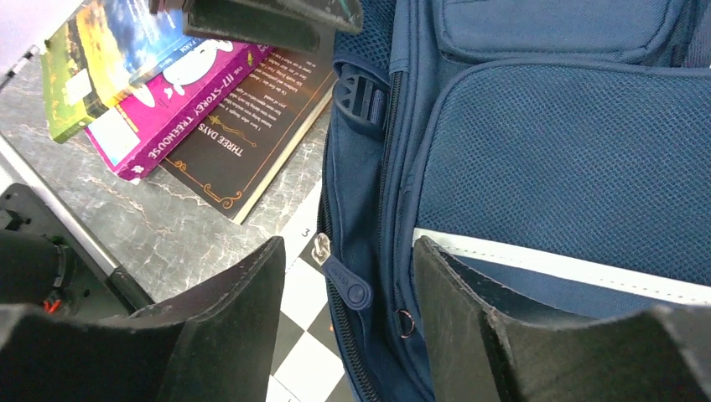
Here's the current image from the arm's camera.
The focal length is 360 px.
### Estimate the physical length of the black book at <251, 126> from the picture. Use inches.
Looks like 6.6 in.

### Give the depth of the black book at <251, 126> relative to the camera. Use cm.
Maybe 29.3 cm.

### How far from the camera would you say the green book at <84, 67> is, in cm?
32.0 cm or so.

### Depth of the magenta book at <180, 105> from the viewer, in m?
0.285 m, roughly.

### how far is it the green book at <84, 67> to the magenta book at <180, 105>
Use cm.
Straight line: 11.7 cm.

